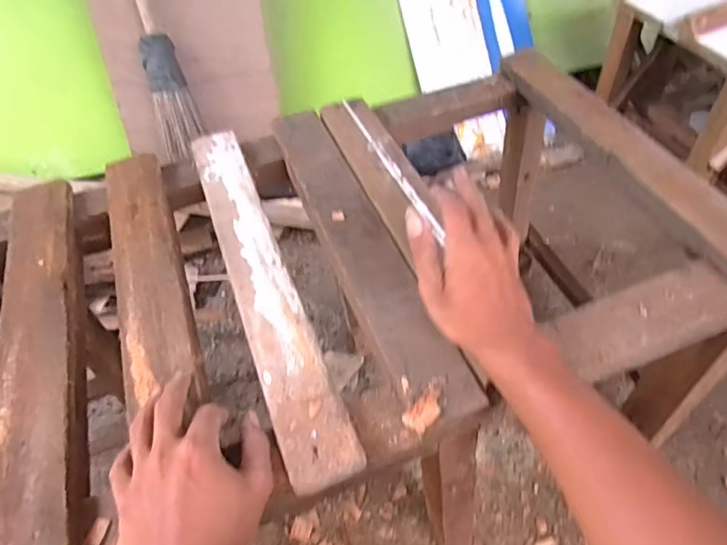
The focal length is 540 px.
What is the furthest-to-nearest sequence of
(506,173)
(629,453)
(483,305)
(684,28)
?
(684,28)
(506,173)
(483,305)
(629,453)

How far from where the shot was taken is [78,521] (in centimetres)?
39.7

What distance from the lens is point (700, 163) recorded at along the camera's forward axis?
40.79 inches

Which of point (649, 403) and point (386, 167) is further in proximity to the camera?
point (649, 403)

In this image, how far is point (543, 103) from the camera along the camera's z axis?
69.1cm

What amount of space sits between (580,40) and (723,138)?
1.700ft

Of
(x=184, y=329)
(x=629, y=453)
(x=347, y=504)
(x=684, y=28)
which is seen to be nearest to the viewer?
(x=629, y=453)

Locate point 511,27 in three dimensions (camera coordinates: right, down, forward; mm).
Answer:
(356, -583, 1310)

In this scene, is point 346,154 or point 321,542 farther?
point 321,542

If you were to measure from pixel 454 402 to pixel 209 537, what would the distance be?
196 millimetres

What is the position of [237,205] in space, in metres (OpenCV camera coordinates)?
(-0.134, -0.071, 0.596)

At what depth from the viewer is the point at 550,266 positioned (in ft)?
2.980

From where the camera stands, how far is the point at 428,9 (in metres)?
1.295

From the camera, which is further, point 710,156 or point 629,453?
point 710,156

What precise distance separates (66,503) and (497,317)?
0.339m

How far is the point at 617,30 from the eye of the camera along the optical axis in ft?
3.773

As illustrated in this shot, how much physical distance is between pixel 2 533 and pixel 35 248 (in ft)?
0.962

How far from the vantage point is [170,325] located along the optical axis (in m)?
0.491

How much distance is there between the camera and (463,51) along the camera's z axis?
1315 mm

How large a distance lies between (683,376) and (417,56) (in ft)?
3.234

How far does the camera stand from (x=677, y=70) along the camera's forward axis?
1.407 m

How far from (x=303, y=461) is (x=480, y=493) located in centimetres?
47.5

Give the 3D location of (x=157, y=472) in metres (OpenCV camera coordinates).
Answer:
(-0.136, 0.133, 0.361)
